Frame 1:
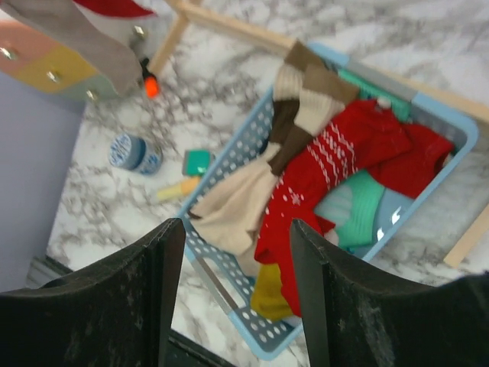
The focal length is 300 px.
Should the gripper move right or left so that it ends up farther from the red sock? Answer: left
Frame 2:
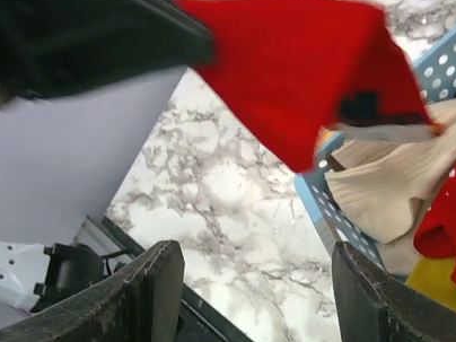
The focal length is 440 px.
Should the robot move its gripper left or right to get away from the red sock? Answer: left
